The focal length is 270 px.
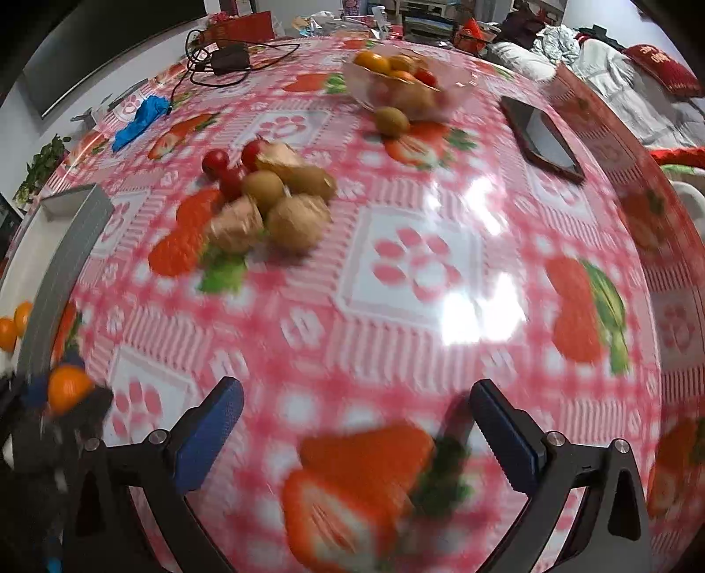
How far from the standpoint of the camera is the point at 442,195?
0.160 meters

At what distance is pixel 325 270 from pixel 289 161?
77 mm

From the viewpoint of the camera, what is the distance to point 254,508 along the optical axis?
0.286 ft

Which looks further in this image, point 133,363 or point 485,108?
point 485,108

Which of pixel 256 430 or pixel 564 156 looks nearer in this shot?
pixel 256 430

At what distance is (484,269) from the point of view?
13.8 cm

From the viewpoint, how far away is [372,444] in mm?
102

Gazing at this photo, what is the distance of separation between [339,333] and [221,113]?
27.7cm

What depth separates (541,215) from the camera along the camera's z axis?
0.159 m

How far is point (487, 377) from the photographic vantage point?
11.4 centimetres

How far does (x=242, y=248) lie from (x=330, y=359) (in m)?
0.074

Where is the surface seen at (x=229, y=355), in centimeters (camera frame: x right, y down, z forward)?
(-5.9, 2.5, 11.7)

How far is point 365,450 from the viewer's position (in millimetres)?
101

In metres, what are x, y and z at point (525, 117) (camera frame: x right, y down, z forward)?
(0.197, -0.214, 0.215)

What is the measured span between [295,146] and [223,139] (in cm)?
7.9

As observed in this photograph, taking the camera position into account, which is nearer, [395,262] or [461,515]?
[461,515]

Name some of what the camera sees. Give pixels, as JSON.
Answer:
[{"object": "held orange", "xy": [66, 388]}]

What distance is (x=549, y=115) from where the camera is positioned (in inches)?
9.88
